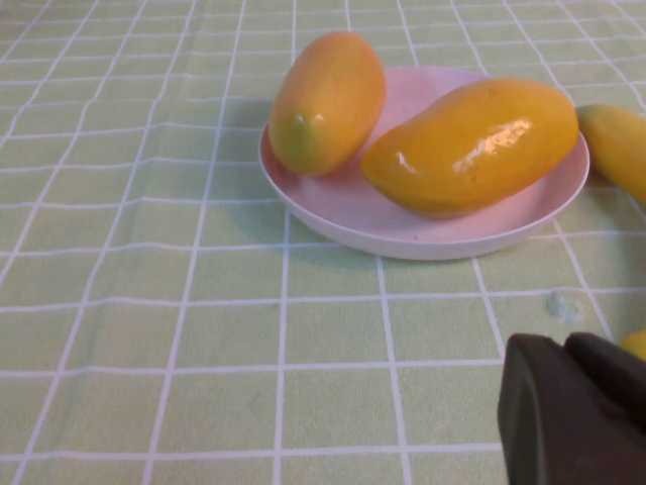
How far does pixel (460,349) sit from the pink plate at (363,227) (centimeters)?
The distance is about 9.0 cm.
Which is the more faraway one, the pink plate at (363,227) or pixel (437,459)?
Probably the pink plate at (363,227).
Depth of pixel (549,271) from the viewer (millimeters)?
300 mm or so.
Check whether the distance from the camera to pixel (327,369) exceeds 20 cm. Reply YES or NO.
YES
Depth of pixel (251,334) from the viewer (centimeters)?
27.7 cm, roughly.
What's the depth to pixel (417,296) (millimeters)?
Its depth is about 290 mm.
